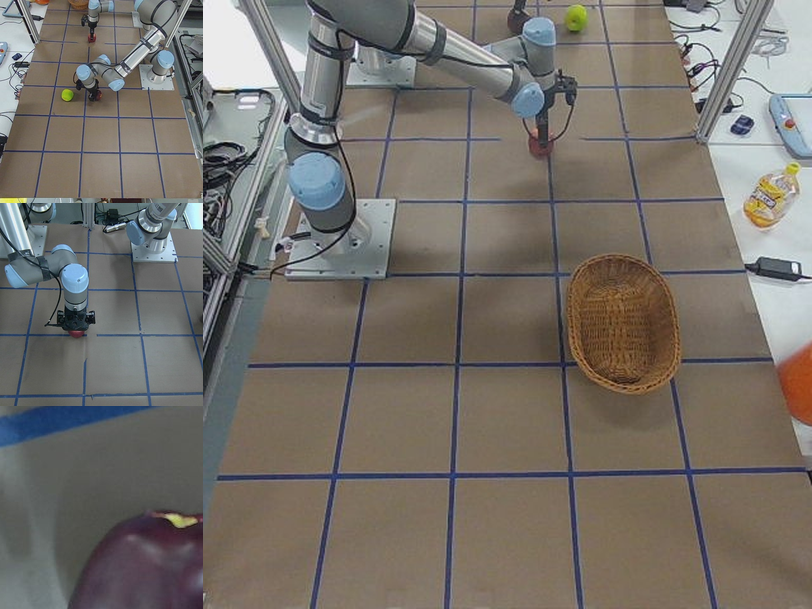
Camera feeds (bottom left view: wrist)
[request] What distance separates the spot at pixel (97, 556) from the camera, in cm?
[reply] 16.2
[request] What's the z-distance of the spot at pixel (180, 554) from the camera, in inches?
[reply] 5.5
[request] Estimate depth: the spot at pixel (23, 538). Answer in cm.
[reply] 17.8
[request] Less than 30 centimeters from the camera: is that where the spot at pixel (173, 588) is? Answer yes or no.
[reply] yes
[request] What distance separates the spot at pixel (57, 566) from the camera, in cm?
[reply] 18.3
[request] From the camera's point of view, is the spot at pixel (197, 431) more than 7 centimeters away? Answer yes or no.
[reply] yes
